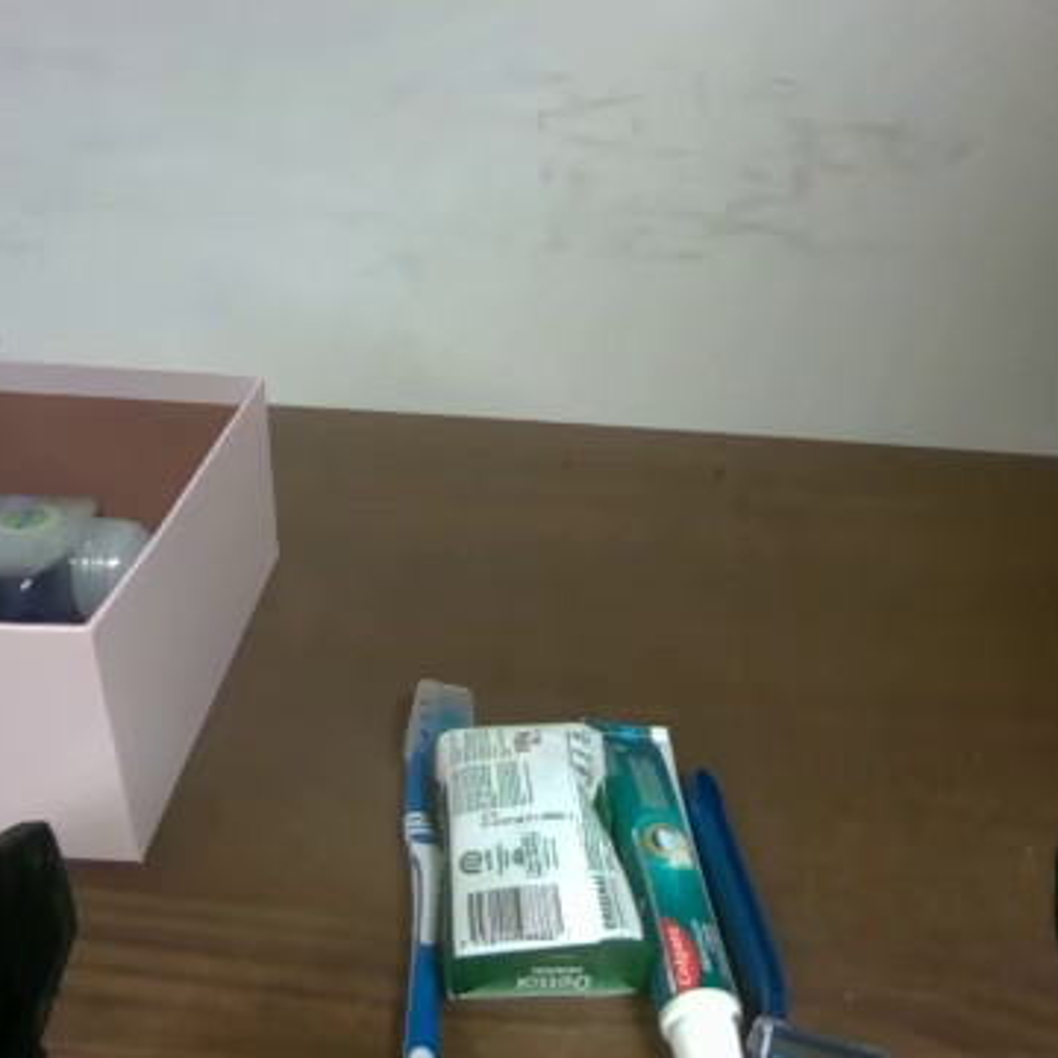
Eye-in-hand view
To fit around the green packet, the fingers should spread 1.9 inches.
